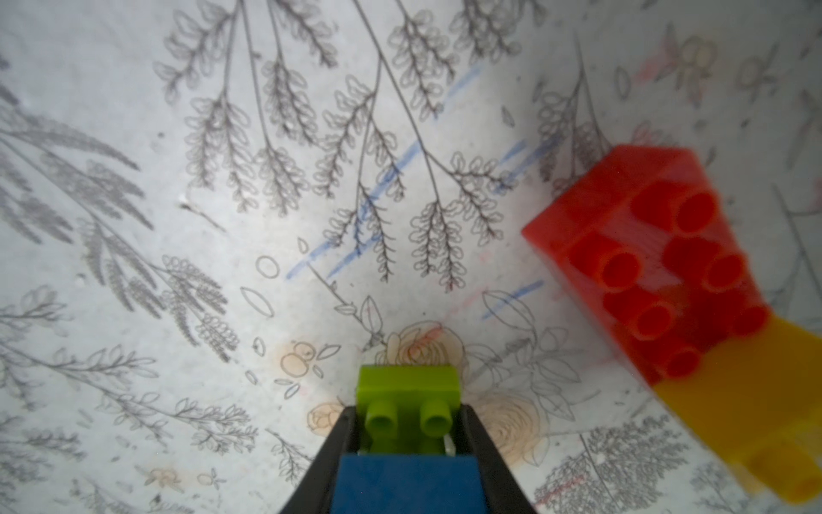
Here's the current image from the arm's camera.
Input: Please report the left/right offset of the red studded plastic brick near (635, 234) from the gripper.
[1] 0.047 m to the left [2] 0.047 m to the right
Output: 2
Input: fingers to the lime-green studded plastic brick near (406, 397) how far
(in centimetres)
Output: 1.4 cm.
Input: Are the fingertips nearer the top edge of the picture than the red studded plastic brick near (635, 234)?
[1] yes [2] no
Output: 2
